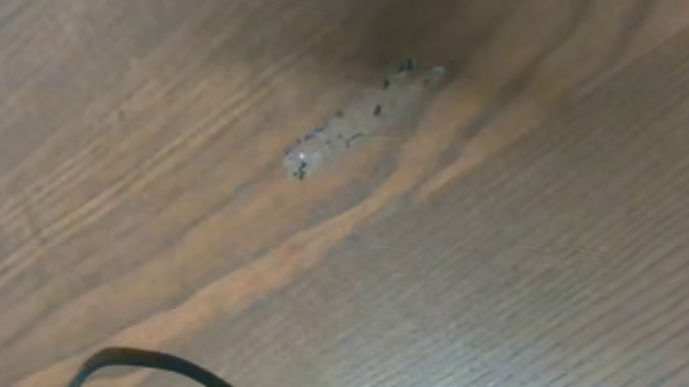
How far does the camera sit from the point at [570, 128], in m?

0.264

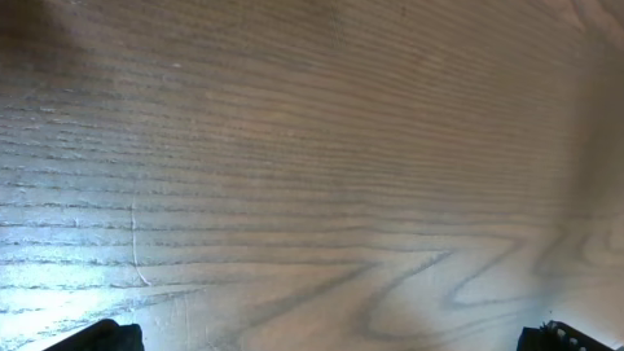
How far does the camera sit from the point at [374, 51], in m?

0.211

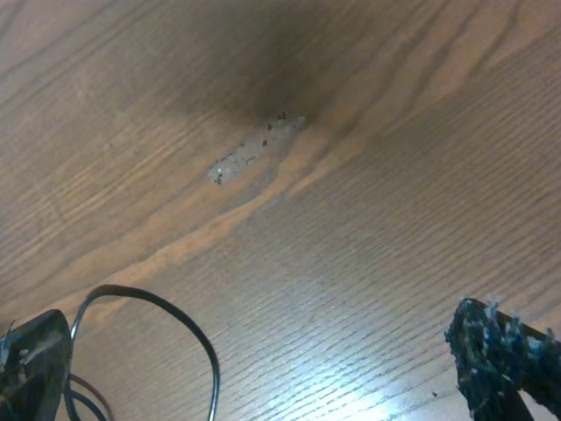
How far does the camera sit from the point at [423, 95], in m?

0.268

